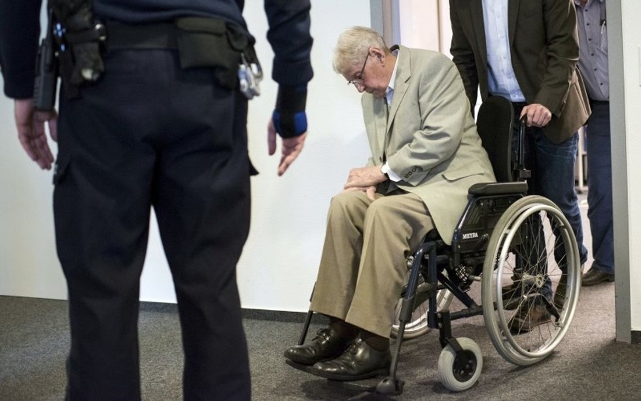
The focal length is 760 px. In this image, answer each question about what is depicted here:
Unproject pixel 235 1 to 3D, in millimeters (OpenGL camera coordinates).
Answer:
(-122, 286, -1098)

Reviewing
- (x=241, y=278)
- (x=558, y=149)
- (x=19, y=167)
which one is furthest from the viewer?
(x=19, y=167)

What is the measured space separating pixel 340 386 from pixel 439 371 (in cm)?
27

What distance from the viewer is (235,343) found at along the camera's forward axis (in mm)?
1109

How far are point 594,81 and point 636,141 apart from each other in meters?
0.96

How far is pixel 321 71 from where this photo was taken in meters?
2.92

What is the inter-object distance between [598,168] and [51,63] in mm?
2924

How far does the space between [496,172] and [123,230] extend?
1571mm

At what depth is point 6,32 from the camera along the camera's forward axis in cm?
101

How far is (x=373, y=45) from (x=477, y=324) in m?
1.17

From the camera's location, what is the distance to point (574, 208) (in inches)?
109

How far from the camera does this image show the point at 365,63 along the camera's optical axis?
232 centimetres

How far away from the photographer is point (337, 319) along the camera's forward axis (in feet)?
7.17

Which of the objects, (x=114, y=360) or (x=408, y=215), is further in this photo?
(x=408, y=215)

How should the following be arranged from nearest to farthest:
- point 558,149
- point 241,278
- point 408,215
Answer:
point 408,215
point 558,149
point 241,278

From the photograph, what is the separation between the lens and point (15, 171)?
149 inches

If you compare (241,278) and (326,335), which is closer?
(326,335)

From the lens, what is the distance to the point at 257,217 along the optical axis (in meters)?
3.11

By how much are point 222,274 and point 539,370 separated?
57.4 inches

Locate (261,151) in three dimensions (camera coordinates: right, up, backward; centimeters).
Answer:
(-24, 20, -307)

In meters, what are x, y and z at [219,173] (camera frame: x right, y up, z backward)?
(-0.14, 0.04, -1.05)

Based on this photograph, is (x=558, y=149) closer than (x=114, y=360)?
No

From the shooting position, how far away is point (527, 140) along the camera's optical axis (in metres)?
2.71
